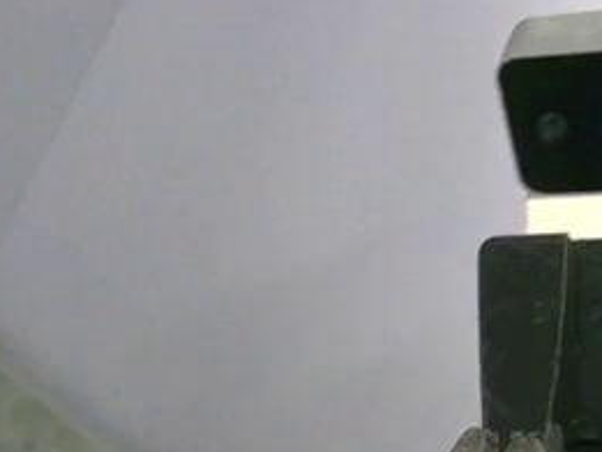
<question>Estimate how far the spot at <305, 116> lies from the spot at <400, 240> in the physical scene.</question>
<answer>Measured in 3D, the distance from the spot at <400, 240> to the spot at <305, 116> is 5 inches.</answer>
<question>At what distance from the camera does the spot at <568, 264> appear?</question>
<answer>The estimated depth of the spot at <568, 264> from the camera is 9 inches.</answer>
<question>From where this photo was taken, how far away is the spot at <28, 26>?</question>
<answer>The spot at <28, 26> appears at a camera distance of 33 inches.</answer>
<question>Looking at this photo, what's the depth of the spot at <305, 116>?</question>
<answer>From the lens, the spot at <305, 116> is about 34 inches away.</answer>
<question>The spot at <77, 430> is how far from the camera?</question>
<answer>From the lens, the spot at <77, 430> is about 35 inches away.</answer>
